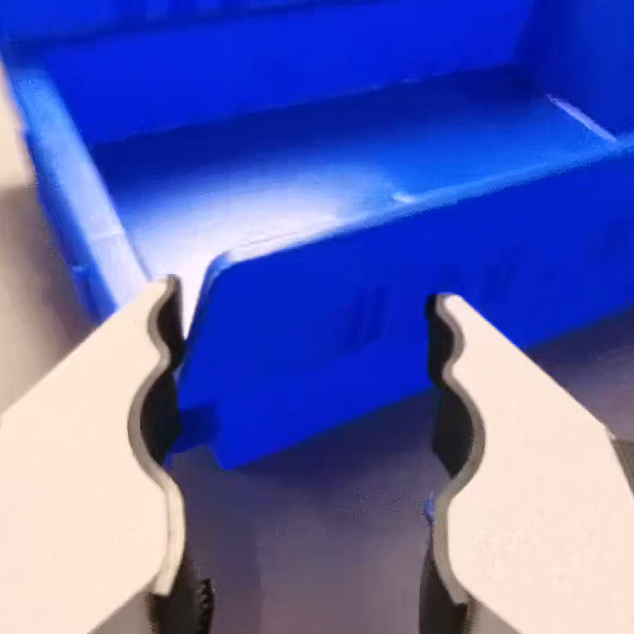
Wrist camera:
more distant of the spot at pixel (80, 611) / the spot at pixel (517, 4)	the spot at pixel (517, 4)
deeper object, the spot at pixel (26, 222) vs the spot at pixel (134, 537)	the spot at pixel (26, 222)
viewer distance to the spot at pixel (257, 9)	31cm
